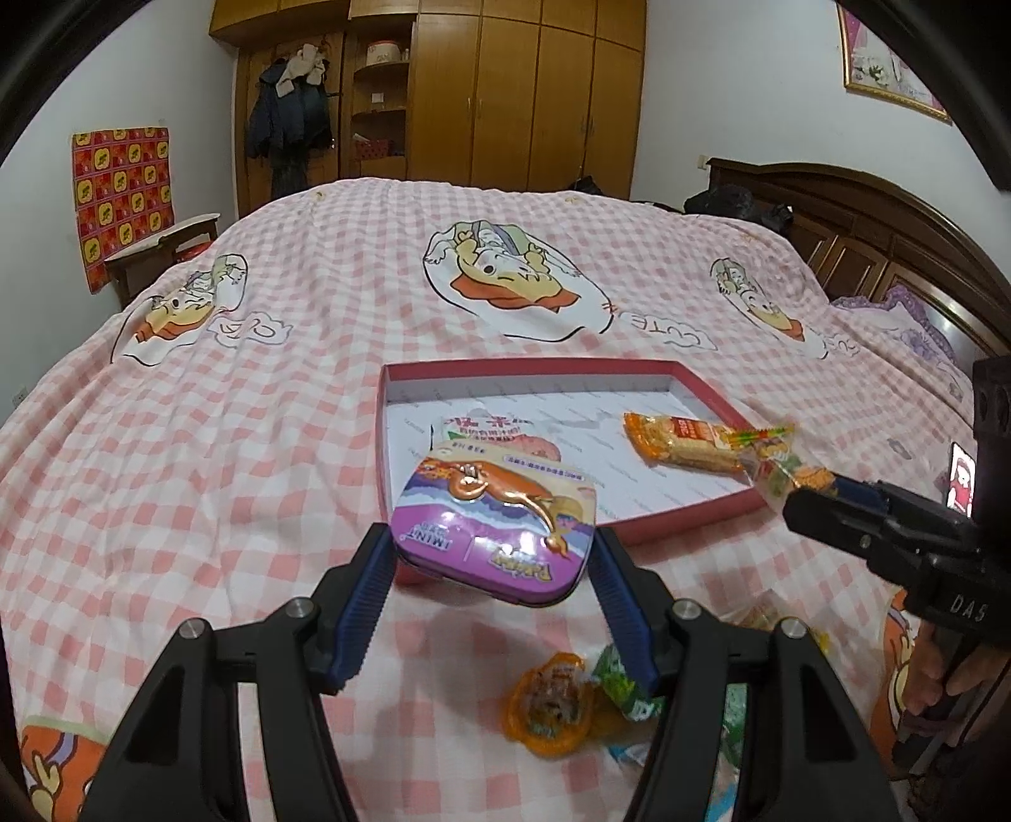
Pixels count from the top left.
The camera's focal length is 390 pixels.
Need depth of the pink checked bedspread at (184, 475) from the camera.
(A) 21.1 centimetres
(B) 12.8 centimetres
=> A
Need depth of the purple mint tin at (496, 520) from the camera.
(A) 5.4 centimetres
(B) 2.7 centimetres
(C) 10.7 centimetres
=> C
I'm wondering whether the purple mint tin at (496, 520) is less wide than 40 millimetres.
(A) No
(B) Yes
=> A
